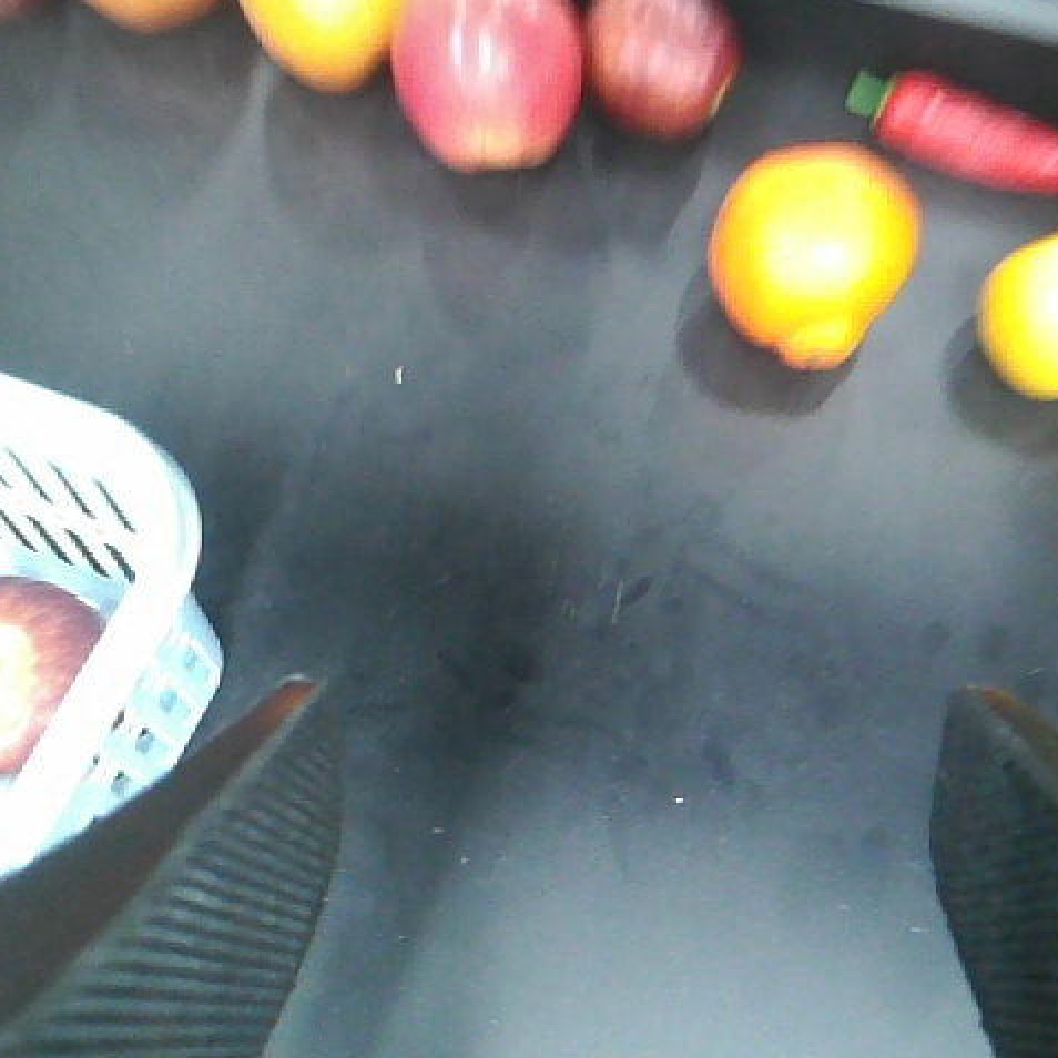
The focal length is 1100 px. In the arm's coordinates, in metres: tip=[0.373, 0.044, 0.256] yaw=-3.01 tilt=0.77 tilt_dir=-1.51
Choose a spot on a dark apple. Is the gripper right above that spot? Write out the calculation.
Dark apple: at (18, 637)
Spot straight below the gripper: (571, 898)
Error right in the picture ~ -0.199 m
Error up in the picture ~ 0.081 m
Picture right, in the arm's axes = (cos(yaw), sin(yaw)) = (cos(-3.01), sin(-3.01)) = (-0.991, -0.131)
Picture up, in the arm's axes = (-sin(yaw), cos(yaw)) = (0.131, -0.991)
Move = error right * picture right + error up * picture up = -0.199 * (-0.991, -0.131) + 0.081 * (0.131, -0.991) = (0.208, -0.054) m
Target = tip + move = (0.373, 0.044) + (0.208, -0.054) = (0.581, -0.010) m
Length of the move = sqrt(0.208**2 + (-0.054)**2) = 0.215 m
Lined up (within 0.02 m)? 0.215 >= 0.02, so no
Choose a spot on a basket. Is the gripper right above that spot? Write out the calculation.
Basket: at (54, 491)
Spot straight below the gripper: (571, 898)
Error right in the picture ~ -0.188 m
Error up in the picture ~ 0.128 m
Picture right, in the arm's axes = (cos(yaw), sin(yaw)) = (cos(-3.01), sin(-3.01)) = (-0.991, -0.131)
Picture up, in the arm's axes = (-sin(yaw), cos(yaw)) = (0.131, -0.991)
Move = error right * picture right + error up * picture up = -0.188 * (-0.991, -0.131) + 0.128 * (0.131, -0.991) = (0.203, -0.102) m
Target = tip + move = (0.373, 0.044) + (0.203, -0.102) = (0.576, -0.058) m
Length of the move = sqrt(0.203**2 + (-0.102)**2) = 0.227 m
Lined up (within 0.02 m)? 0.227 >= 0.02, so no
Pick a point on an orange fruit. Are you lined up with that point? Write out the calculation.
Orange fruit: at (812, 253)
Spot straight below the gripper: (571, 898)
Error right in the picture ~ 0.095 m
Error up in the picture ~ 0.265 m
Picture right, in the arm's axes = (cos(yaw), sin(yaw)) = (cos(-3.01), sin(-3.01)) = (-0.991, -0.131)
Picture up, in the arm's axes = (-sin(yaw), cos(yaw)) = (0.131, -0.991)
Move = error right * picture right + error up * picture up = 0.095 * (-0.991, -0.131) + 0.265 * (0.131, -0.991) = (-0.059, -0.275) m
Target = tip + move = (0.373, 0.044) + (-0.059, -0.275) = (0.314, -0.231) m
Length of the move = sqrt((-0.059)**2 + (-0.275)**2) = 0.281 m
Lined up (within 0.02 m)? 0.281 >= 0.02, so no
